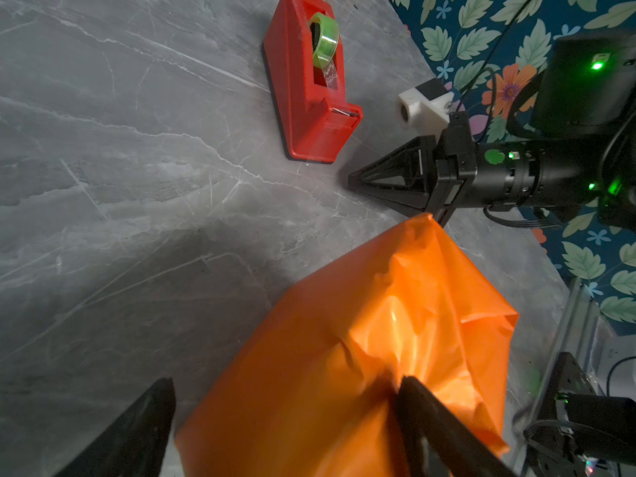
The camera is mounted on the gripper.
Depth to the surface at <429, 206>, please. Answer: 10.5 in
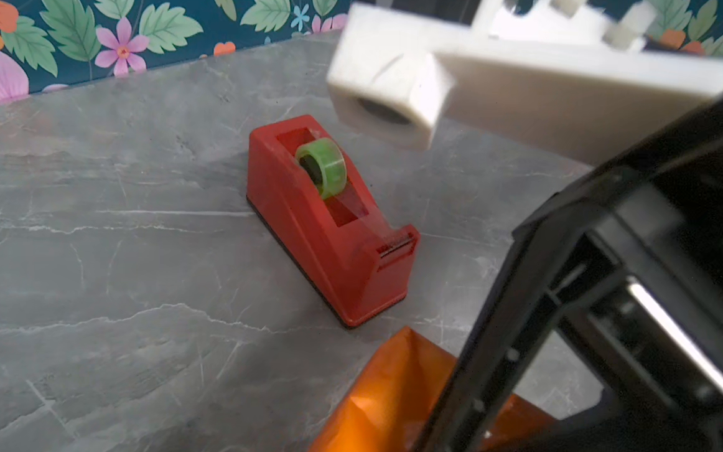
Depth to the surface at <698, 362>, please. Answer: 3.3 in
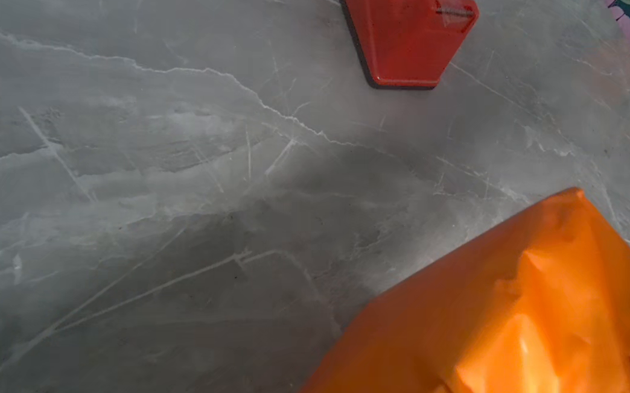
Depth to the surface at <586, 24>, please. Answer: 17.1 in
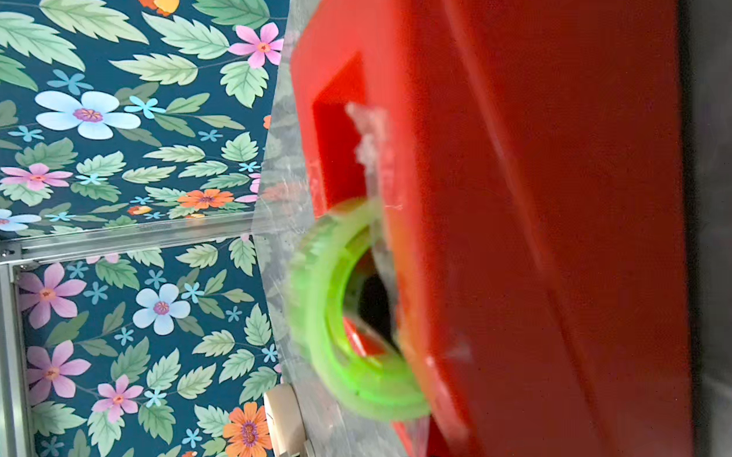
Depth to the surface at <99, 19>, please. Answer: 14.9 in
